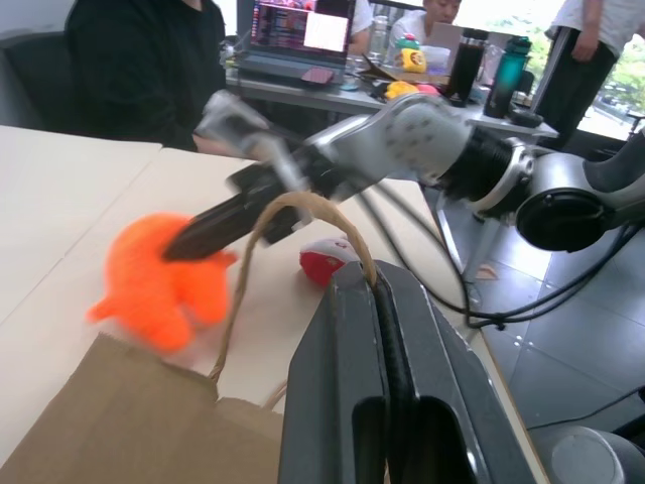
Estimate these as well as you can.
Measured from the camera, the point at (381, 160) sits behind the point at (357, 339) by 25.2 centimeters.
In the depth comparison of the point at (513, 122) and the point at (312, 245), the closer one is the point at (312, 245).
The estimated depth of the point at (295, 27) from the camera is 104.7 centimeters.
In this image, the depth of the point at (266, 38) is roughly 105.8 centimeters.
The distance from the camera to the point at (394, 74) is 110.5 centimeters.
